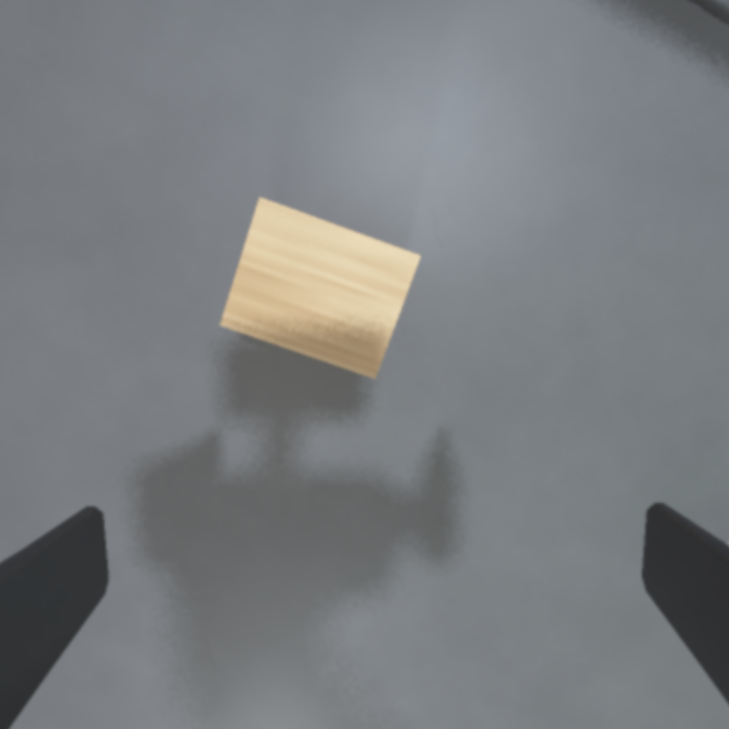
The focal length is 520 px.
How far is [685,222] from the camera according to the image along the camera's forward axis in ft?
0.802

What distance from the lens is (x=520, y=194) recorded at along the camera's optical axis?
0.242 m

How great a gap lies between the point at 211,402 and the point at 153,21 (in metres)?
0.179

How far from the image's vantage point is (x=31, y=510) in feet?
0.931

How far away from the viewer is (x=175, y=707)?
31.2cm

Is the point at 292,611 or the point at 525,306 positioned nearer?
the point at 525,306

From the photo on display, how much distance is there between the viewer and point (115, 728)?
315mm

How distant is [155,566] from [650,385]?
0.916ft

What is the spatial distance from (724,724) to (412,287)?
1.030 ft

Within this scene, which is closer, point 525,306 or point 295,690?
point 525,306

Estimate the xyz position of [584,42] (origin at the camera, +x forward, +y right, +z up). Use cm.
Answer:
(22.6, 10.0, 14.7)

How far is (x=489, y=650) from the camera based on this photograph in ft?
0.987

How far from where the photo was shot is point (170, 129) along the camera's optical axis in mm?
238

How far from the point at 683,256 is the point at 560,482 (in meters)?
0.130

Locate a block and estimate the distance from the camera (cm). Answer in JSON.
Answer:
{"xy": [318, 289], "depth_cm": 18.2}

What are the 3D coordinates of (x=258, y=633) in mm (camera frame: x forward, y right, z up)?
(300, -59, -149)

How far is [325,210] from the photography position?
0.245 m
